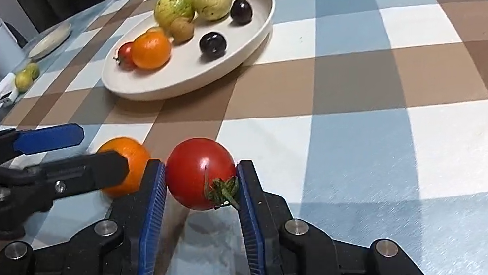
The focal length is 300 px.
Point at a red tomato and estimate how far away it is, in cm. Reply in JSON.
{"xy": [202, 180], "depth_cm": 11.1}
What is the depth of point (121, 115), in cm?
28.8
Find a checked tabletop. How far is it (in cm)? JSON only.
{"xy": [407, 61], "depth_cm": 18.6}
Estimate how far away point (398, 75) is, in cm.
18.1
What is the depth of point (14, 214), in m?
0.101
